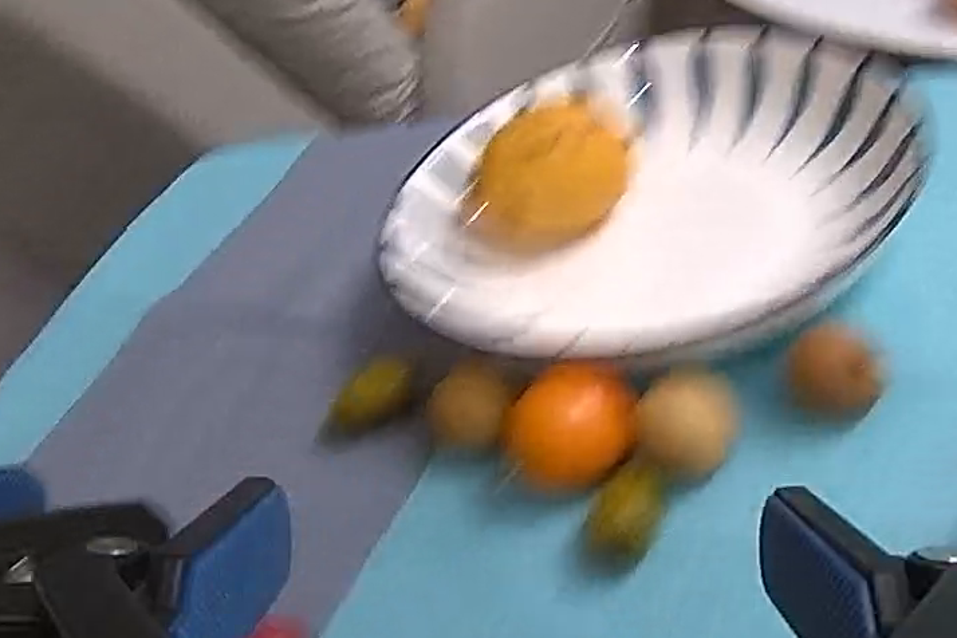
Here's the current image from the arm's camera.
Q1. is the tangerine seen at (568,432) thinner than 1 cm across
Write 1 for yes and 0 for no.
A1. 0

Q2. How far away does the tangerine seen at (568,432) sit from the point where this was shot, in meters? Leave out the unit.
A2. 0.253

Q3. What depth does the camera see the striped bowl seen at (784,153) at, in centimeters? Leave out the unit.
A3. 35.6

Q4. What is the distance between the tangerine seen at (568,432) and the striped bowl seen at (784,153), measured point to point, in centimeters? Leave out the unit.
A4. 15.7

